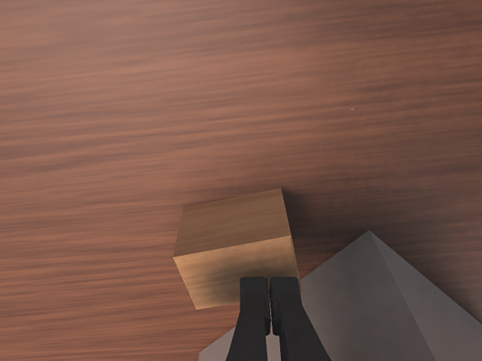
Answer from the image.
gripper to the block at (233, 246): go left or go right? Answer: left
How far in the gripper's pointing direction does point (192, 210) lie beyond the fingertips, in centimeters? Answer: ~3.0 centimeters
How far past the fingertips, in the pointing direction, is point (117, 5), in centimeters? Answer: ~3.6 centimeters
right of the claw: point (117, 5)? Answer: no
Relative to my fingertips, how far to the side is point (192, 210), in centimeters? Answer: 3.1 centimeters left
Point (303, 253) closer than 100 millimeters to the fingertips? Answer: yes
